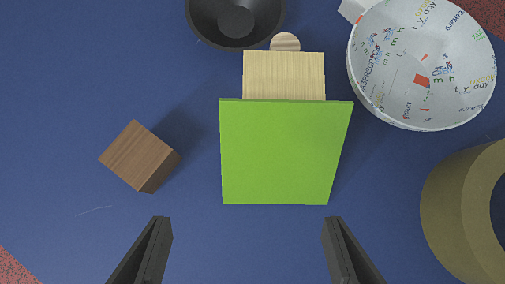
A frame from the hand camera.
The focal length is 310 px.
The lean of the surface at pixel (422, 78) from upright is 90 deg.
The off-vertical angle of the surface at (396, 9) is 22 deg.
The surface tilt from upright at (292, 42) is 90 deg.
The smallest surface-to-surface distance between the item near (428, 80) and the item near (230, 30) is 0.055m.
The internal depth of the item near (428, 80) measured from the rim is 0.041m.
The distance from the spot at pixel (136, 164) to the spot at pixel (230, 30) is 0.142m.
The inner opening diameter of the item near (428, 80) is 0.105m.
